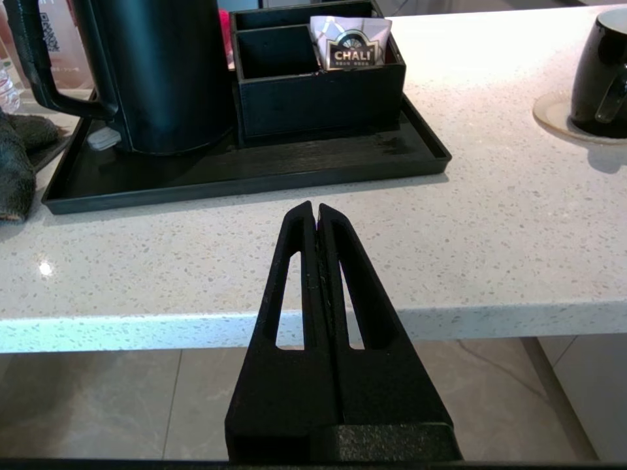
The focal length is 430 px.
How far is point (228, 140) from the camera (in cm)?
43.7
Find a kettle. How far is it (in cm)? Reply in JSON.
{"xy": [151, 40], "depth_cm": 34.9}
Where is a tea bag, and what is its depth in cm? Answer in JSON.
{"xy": [352, 38], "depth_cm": 42.1}
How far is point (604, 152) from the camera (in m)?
0.393
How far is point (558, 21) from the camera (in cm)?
63.5
